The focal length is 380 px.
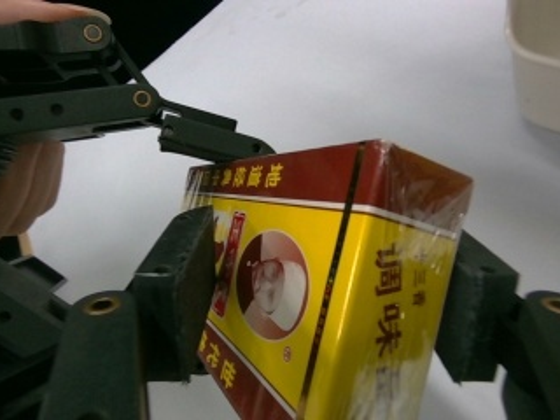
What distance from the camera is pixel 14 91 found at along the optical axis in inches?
3.83

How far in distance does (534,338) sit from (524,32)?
0.161 meters

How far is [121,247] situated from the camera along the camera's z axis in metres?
0.280

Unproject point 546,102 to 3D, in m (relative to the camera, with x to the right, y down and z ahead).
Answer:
(0.117, -0.047, 0.167)

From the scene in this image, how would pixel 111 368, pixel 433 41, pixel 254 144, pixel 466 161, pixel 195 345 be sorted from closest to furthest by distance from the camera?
pixel 111 368
pixel 195 345
pixel 254 144
pixel 466 161
pixel 433 41

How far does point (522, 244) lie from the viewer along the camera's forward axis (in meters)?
0.166

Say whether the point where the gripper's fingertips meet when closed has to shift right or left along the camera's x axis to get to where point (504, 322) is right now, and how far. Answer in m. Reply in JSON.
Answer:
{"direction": "right", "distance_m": 0.038}

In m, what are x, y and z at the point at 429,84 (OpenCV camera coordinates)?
(0.094, -0.079, 0.239)

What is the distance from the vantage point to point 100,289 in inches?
10.41

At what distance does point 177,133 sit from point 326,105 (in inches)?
7.57

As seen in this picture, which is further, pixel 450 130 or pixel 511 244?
pixel 450 130

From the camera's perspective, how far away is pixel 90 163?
371 mm

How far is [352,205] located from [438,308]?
0.080 feet

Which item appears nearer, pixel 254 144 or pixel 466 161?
pixel 254 144

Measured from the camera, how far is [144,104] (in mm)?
95

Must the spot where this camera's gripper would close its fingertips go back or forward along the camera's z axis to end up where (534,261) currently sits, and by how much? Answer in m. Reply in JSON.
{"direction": "forward", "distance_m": 0.047}

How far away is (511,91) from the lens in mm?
210

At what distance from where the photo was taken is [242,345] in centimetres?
7.2

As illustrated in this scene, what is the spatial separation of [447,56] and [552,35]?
6.4 centimetres

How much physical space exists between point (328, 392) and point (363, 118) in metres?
0.213

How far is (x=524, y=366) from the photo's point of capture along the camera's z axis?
71mm

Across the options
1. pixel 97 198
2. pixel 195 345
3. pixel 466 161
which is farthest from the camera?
pixel 97 198

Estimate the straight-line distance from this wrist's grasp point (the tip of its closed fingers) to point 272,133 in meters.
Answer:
0.177

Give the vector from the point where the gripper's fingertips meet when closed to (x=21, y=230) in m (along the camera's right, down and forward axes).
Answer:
(-0.103, 0.001, 0.026)

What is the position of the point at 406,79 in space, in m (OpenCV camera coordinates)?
(0.083, -0.086, 0.250)

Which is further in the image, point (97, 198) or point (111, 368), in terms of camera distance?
point (97, 198)

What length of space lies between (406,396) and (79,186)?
36.4 cm
